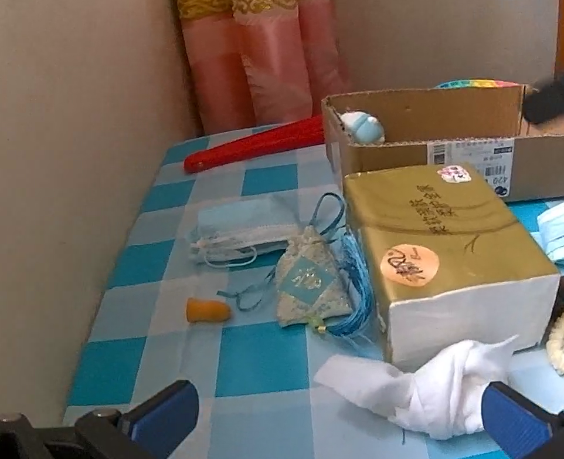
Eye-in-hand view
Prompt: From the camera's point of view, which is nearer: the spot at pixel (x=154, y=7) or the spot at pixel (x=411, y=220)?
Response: The spot at pixel (x=411, y=220).

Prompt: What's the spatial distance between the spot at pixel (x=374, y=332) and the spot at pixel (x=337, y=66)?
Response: 58.8 cm.

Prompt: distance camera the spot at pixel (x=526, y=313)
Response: 20.3 cm.

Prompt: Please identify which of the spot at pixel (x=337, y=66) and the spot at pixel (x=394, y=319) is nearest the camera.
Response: The spot at pixel (x=394, y=319).

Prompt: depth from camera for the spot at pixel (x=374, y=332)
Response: 24.6 cm.

